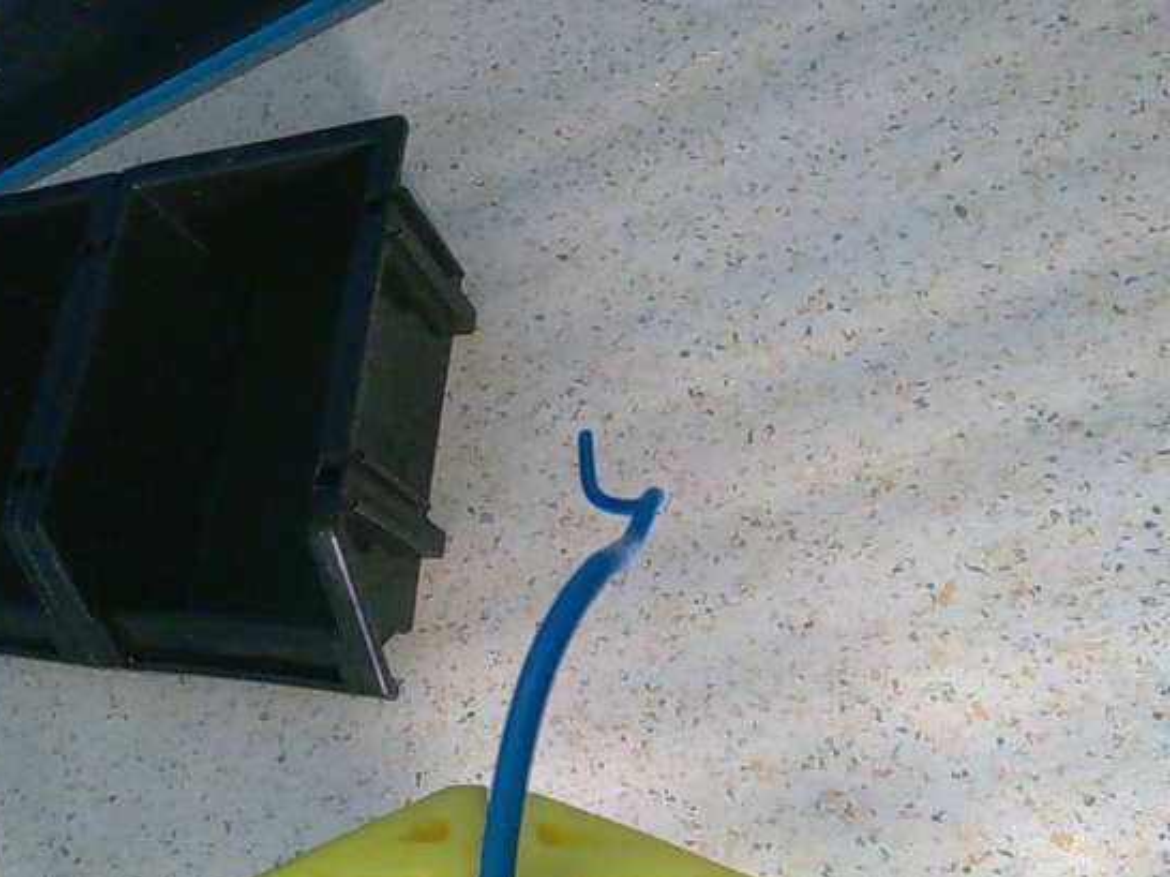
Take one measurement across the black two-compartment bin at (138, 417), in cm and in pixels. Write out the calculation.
Physical span ≈ 18.0 cm
Edges: (110, 662), (163, 163)
Apparent span = sqrt((163 - 110)^2 + (662 - 163)^2) = 502 px
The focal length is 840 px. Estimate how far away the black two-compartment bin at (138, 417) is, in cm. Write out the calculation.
Distance from the camera = focal length * physical span / apparent span = 840 * 18.0 / 502 = 30.1 cm
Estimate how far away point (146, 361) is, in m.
0.313
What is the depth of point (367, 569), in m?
0.255
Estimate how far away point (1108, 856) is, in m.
0.211
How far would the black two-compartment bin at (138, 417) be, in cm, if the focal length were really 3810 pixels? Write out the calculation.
Distance from the camera = focal length * physical span / apparent span = 3810 * 18.0 / 502 = 136.6 cm
